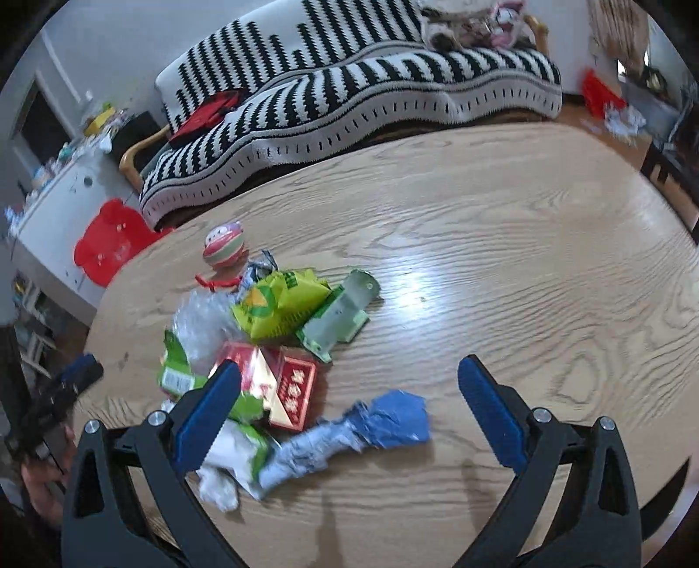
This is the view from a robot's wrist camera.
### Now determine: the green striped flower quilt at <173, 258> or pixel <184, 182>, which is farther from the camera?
I don't see any green striped flower quilt in this image.

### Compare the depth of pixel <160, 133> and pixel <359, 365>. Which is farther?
Pixel <160, 133>

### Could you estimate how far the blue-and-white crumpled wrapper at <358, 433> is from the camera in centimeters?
15.1 centimeters

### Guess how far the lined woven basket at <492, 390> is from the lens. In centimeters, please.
I don't see the lined woven basket anywhere in the frame.

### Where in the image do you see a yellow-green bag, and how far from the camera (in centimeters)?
<280, 305>, 20.5 centimeters

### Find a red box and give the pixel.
<288, 389>

